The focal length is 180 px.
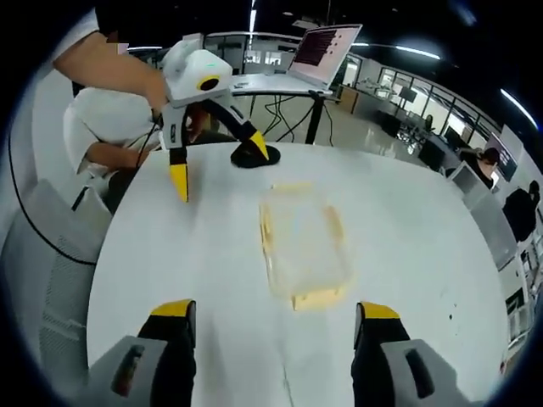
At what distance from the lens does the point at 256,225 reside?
0.840ft

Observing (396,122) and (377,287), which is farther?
(396,122)

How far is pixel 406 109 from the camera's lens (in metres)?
2.746

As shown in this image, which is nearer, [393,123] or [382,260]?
[382,260]

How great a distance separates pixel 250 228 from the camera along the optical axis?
0.250 m

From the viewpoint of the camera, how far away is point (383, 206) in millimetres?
320

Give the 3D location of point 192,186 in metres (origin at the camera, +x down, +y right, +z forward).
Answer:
(-0.056, -0.145, 0.296)

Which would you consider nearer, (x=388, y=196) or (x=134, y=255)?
(x=134, y=255)

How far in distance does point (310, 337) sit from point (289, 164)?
1.055ft

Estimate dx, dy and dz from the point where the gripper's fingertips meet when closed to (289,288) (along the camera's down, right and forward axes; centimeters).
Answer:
(2.9, 0.9, 7.0)

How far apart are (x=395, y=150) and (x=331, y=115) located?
144.7 cm

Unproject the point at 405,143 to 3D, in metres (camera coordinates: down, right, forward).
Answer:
(-1.701, 3.083, 3.032)

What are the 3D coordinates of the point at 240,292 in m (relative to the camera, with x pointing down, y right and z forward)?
(0.087, -0.037, 0.190)

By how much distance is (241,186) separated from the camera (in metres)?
0.306

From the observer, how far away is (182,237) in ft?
0.742

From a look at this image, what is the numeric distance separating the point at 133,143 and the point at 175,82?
21.66 inches

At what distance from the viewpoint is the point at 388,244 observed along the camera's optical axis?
0.256 metres

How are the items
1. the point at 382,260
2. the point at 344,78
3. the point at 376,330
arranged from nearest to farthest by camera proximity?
the point at 376,330
the point at 382,260
the point at 344,78

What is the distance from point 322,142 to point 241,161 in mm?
2089

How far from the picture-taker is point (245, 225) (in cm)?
25.4

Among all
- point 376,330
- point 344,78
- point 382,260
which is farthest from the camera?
point 344,78

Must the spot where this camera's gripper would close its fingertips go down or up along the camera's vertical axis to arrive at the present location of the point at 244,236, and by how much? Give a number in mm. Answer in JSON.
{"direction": "up", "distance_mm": 29}

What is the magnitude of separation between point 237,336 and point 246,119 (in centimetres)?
27.9

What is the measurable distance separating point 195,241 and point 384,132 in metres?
4.409

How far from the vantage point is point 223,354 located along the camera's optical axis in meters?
0.140

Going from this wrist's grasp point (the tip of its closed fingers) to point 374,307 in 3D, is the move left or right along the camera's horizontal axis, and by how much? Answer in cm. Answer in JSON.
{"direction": "right", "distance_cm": 5.3}

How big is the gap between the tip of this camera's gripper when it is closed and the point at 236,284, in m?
0.090
